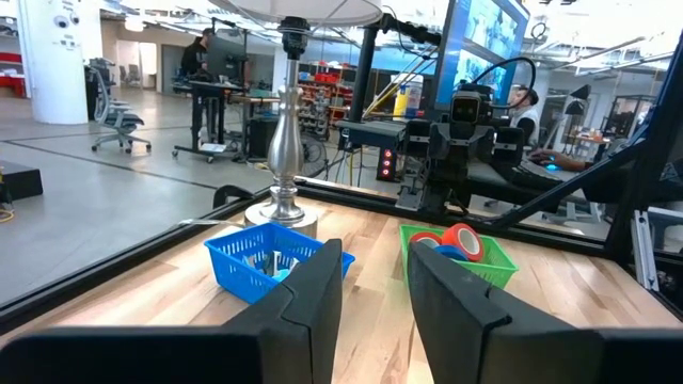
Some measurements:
> Could you estimate how far pixel (x=663, y=315) is from the camera? Give it in metres. Digits only.
0.48
> Relative to the camera, is pixel (x=167, y=130) farther off than pixel (x=616, y=245)? Reply YES or NO.
YES
> Depth estimate for pixel (x=126, y=22), please. Give it in metres. Digits only.
4.28
